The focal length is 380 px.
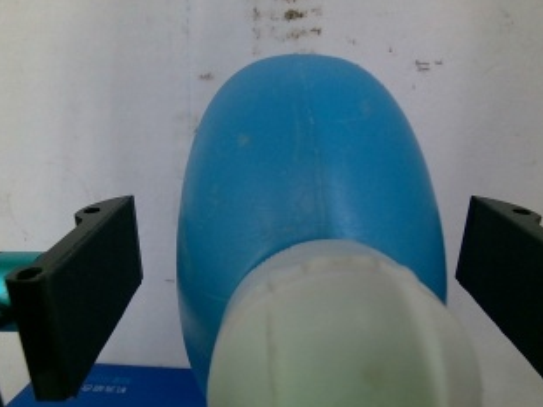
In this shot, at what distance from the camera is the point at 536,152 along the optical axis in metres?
0.23

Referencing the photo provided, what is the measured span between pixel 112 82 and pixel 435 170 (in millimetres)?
198

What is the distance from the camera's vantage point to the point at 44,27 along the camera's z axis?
0.21m

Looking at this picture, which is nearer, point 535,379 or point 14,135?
point 14,135

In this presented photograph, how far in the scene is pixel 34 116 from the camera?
0.22 meters

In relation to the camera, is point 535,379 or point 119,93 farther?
point 535,379

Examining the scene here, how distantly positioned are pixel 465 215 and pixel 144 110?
0.20 meters

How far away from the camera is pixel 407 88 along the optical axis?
0.728 ft

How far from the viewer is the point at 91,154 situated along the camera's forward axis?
22.3cm

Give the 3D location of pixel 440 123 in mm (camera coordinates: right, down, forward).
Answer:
(100, -48, 225)

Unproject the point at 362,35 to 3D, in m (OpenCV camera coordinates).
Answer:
(0.052, -0.096, 0.217)

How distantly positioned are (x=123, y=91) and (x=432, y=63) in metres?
0.18

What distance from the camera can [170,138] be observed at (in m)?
0.22

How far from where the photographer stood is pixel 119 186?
22.6cm

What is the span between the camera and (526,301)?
84mm

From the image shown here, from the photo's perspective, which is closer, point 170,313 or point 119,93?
point 119,93

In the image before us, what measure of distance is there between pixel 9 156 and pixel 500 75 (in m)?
0.29
